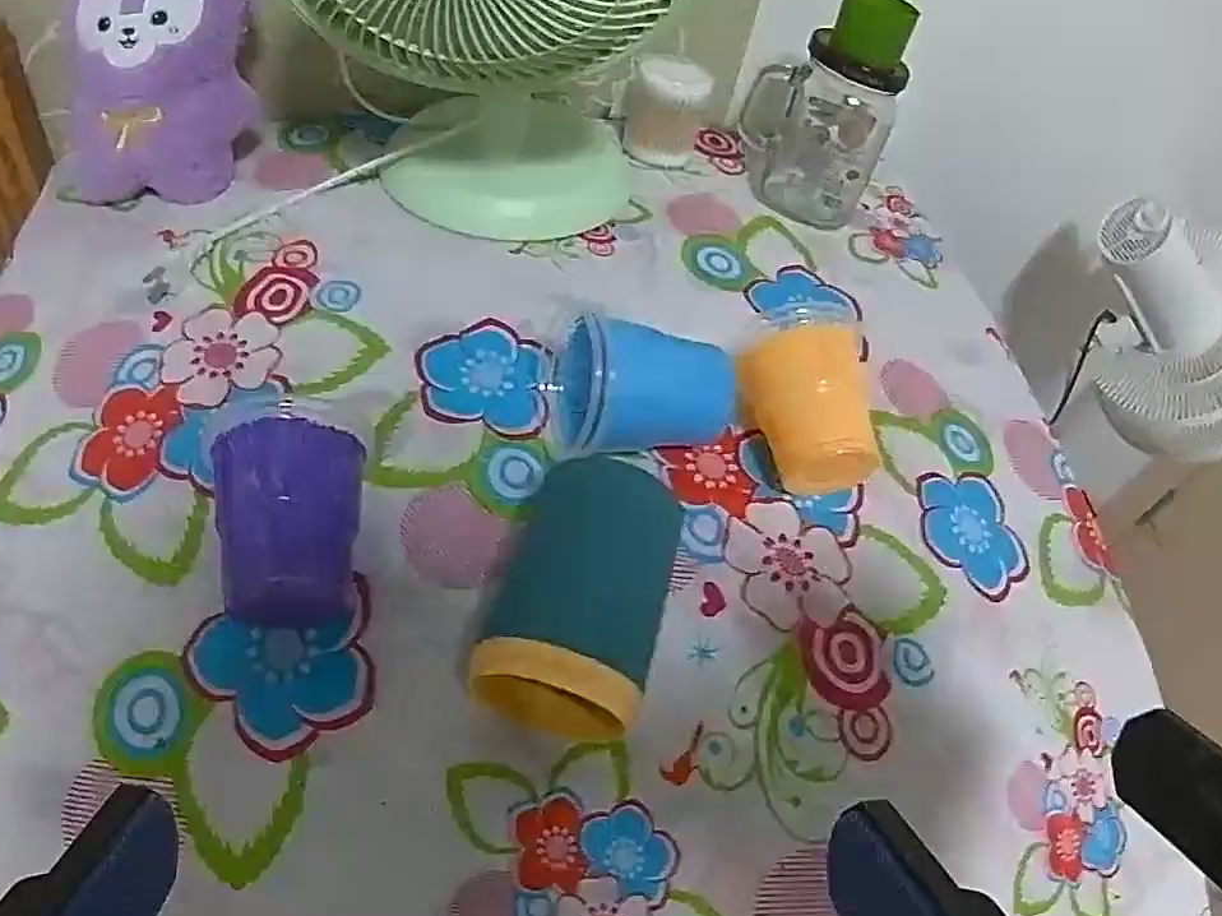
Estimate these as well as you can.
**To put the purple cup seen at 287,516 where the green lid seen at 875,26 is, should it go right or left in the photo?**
right

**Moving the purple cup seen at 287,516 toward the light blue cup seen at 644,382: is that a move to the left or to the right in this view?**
right

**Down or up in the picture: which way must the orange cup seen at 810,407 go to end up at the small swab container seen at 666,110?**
up

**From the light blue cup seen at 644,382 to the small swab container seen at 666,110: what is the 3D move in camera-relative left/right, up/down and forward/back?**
right: 5.5 cm, up: 24.6 cm, forward: 14.4 cm

